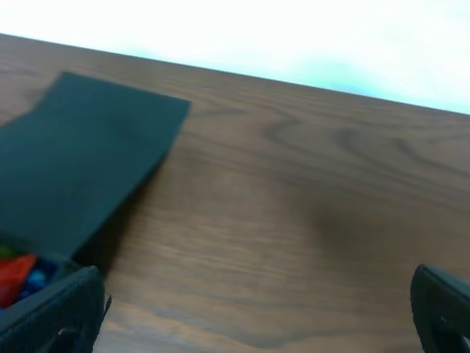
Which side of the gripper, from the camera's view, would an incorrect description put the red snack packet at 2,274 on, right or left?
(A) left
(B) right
(B)
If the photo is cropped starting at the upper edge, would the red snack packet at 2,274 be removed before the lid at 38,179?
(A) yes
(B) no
(B)
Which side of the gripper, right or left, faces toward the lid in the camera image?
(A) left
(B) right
(A)
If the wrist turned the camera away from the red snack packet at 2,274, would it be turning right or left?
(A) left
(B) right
(B)
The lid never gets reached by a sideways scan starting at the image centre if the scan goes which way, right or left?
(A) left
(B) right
(B)
